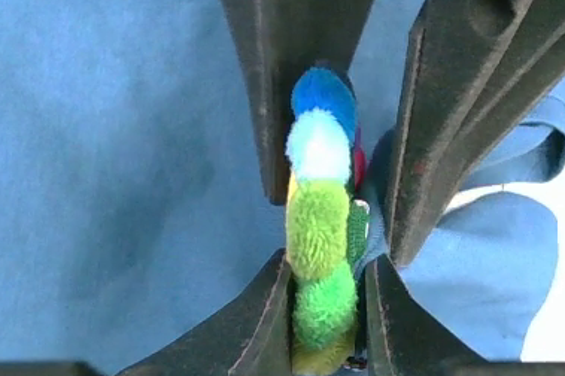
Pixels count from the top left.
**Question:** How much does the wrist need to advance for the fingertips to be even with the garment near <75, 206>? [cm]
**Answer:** 4.1

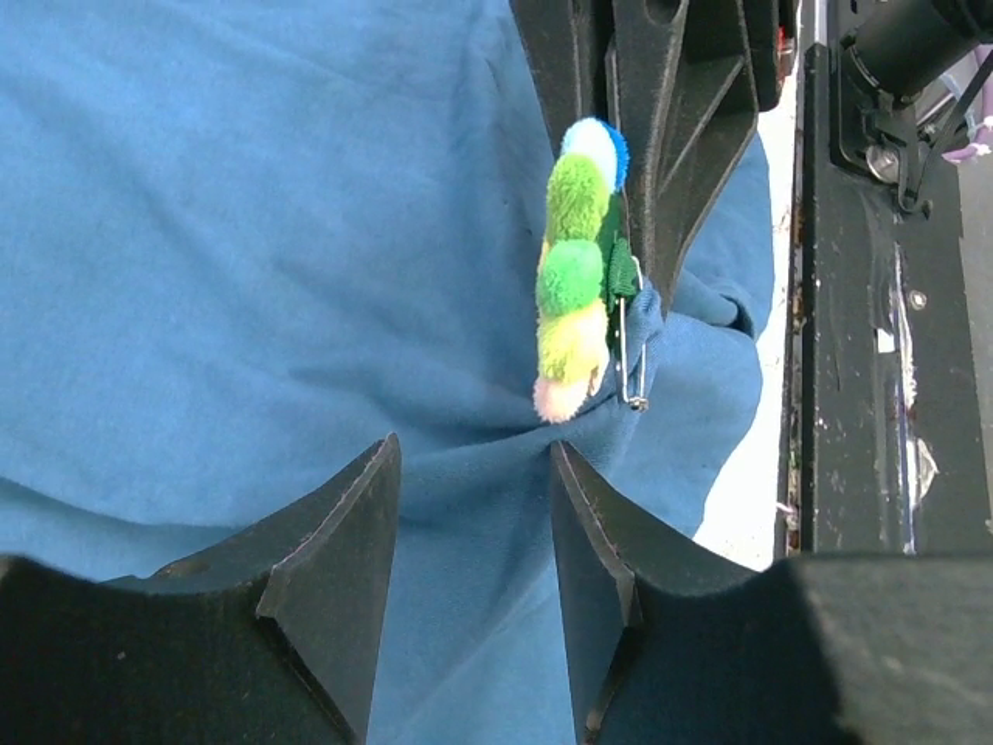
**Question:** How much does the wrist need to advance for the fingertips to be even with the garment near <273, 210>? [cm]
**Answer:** 13.5

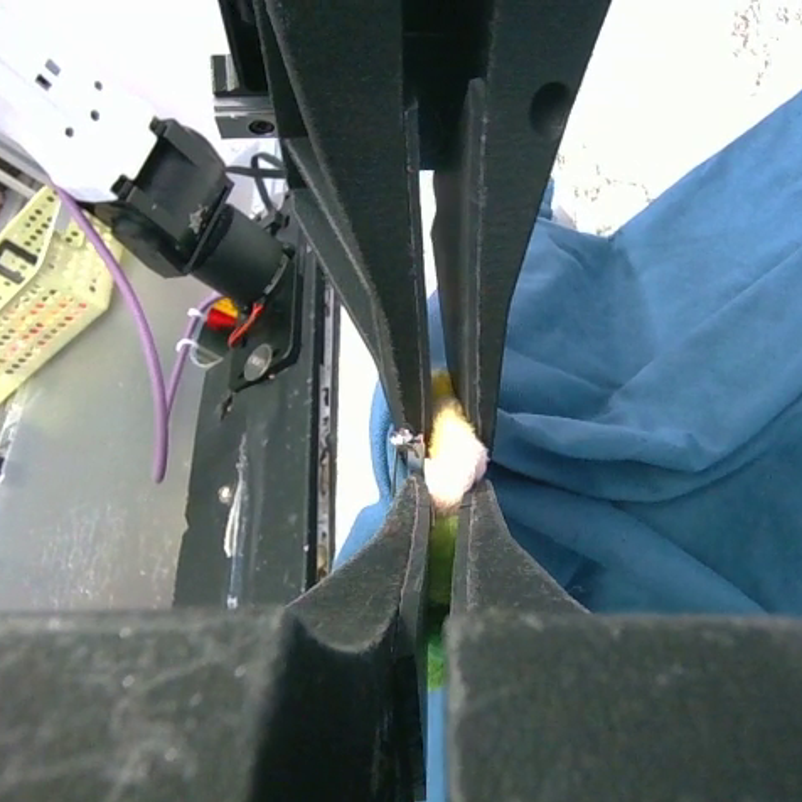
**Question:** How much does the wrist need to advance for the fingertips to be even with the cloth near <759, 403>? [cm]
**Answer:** 6.5

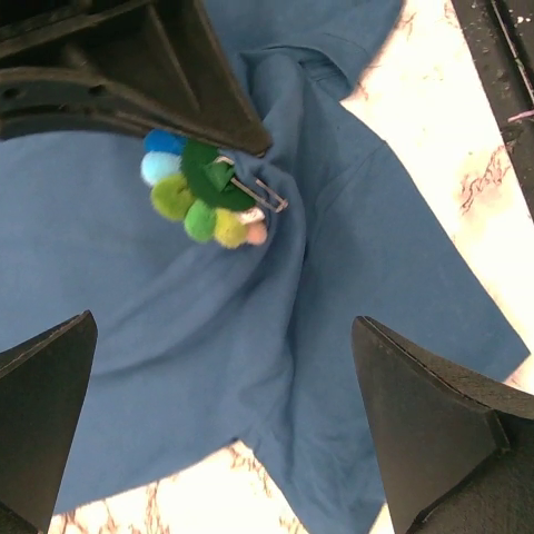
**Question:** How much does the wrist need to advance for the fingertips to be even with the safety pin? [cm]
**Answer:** 7.7

